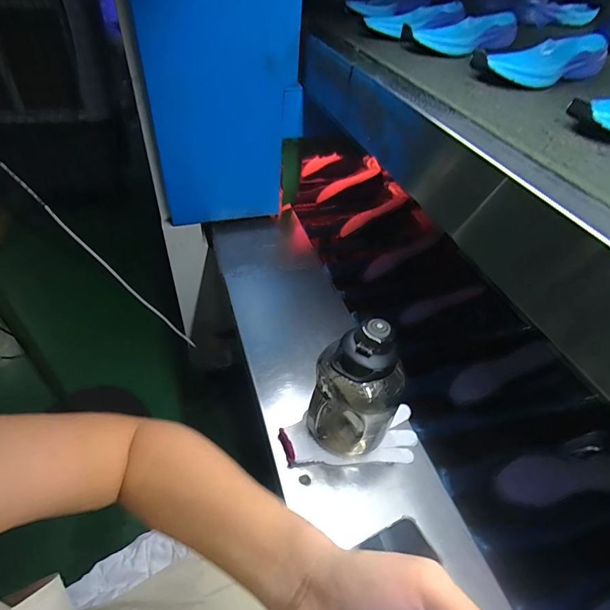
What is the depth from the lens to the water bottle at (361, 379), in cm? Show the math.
Edge pixels: (372, 318), (344, 456)
Actual size across the line of sight: about 19.9 cm
Apparent size = sqrt((372 - 344)^2 + (456 - 318)^2) = 141 px
Focal length: about 390 px
Depth = focal length * actual size / apparent size = 390 * 19.9 / 141 = 55.0 cm
